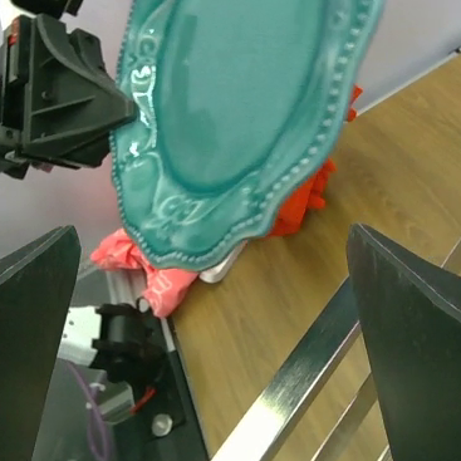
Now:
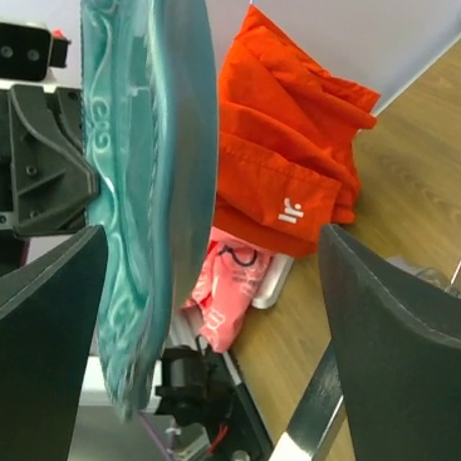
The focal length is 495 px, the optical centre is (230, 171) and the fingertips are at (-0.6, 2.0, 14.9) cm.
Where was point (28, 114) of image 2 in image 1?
[55, 43]
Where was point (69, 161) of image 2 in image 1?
[103, 87]
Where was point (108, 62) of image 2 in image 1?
[169, 6]
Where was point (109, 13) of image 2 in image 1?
out of view
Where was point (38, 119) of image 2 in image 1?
[64, 50]
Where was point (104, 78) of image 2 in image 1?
[160, 20]
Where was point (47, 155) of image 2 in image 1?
[66, 84]
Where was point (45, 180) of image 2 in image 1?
[66, 104]
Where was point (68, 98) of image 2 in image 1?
[86, 41]
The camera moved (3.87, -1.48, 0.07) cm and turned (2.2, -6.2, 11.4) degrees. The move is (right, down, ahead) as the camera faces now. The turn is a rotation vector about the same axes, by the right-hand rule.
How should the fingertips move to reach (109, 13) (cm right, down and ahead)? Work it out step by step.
Match in image 1: out of view, so can't triangulate
Depth by eye ~ 23.2 cm
Right of the camera = (x - centre x) * depth / focal length = (109 - 230) * 23.2 / 495 = -5.7 cm
Down from the camera = (y - centre y) * depth / focal length = (13 - 171) * 23.2 / 495 = -7.4 cm
Offset = (right, down, depth) - fingertips = (-5.7, -7.4, 23.2) - (-0.6, 2.0, 14.9) = (-5.1, -9.4, 8.3) cm
Between the fingers? no
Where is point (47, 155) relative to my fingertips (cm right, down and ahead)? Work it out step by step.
Match in image 1: (66, 84)
Lens distortion: small
With the camera's turn undone = (66, 84) rotated by (-2.2, 6.2, -11.4) degrees = (112, 133)
Parallax in x = 112 - 47 = 65 px
Pixels from centre = 112 - 230 = -118 px
Depth = (focal length * move right - pixels from centre * move ahead) / parallax = (495 * 3.87 - (-118) * 0.07) / 65 = (1915.65 - (-8.26)) / 65 = 1923.91 / 65 = 29.6 cm
Right of the camera = (x - centre x) * depth / focal length = (47 - 230) * 29.6 / 495 = -10.9 cm
Down from the camera = (y - centre y) * depth / focal length = (155 - 171) * 29.6 / 495 = -1.0 cm
Offset = (right, down, depth) - fingertips = (-10.9, -1.0, 29.6) - (-0.6, 2.0, 14.9) = (-10.3, -3.0, 14.7) cm
Between the fingers? no
